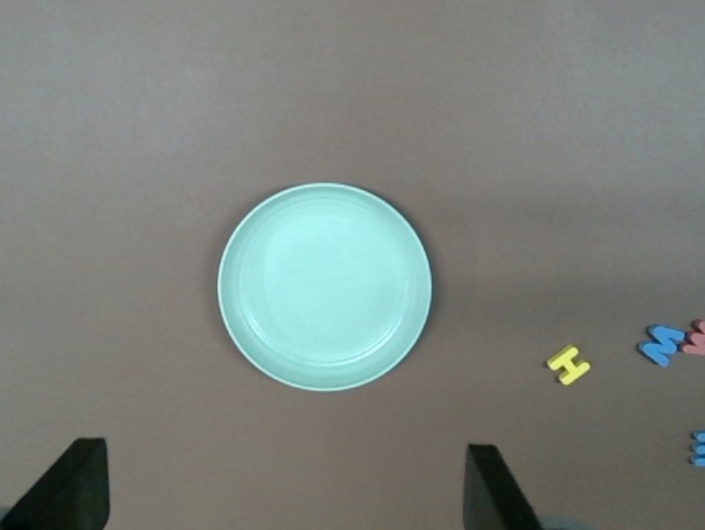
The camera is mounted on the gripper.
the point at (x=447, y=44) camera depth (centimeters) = 54.9
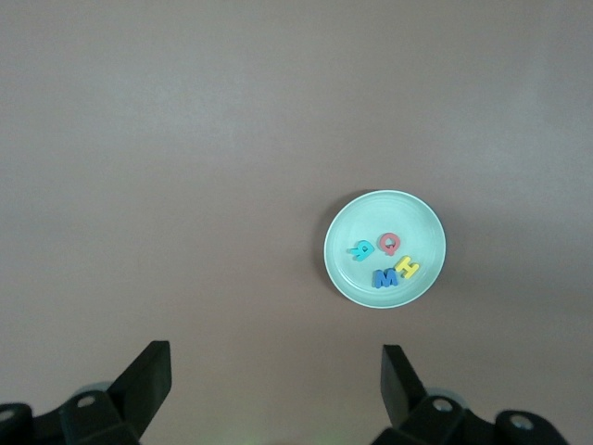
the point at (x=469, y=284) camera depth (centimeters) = 62.3
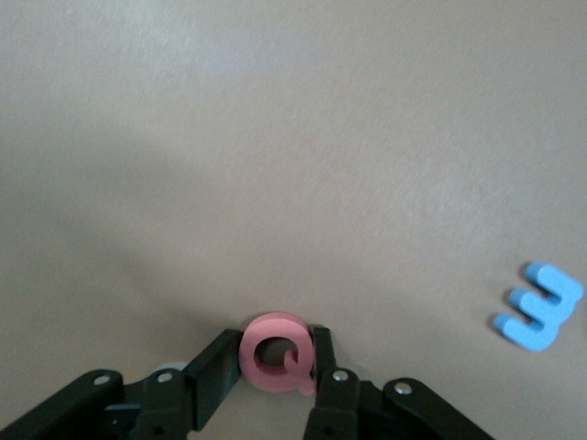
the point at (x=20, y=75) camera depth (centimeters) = 14.0
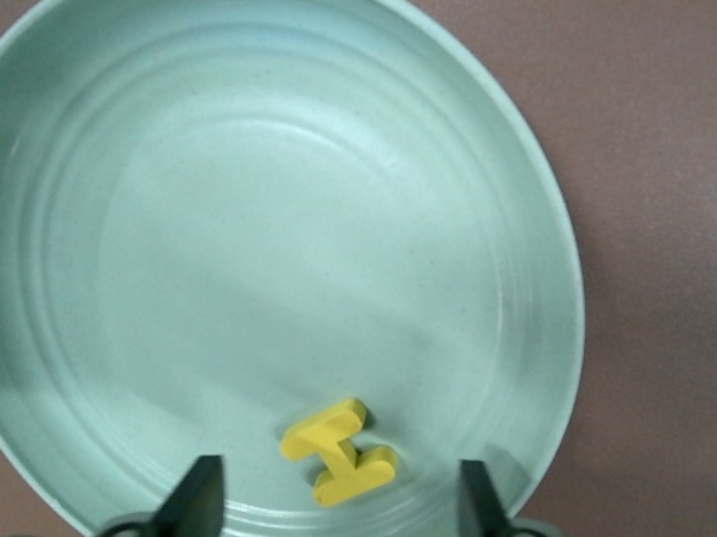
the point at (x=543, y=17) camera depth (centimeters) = 14.8
